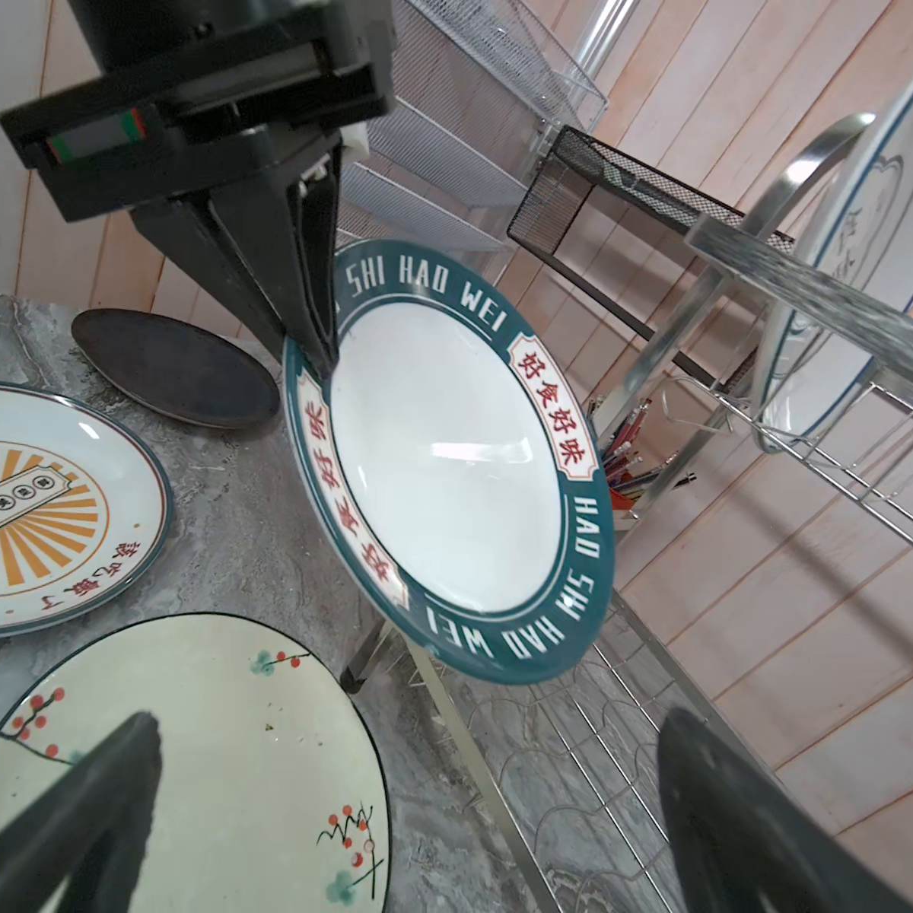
[request] Which side of the photo is the cream floral plate located at (271, 822) not on, left or right?
Options: right | left
[reply] right
[request] With 12 o'clock as straight ahead, which is closer to the direction of the cream floral plate located at (271, 822) for a viewer at the camera looking where it looks: 9 o'clock or 3 o'clock?
Options: 3 o'clock | 9 o'clock
[reply] 9 o'clock
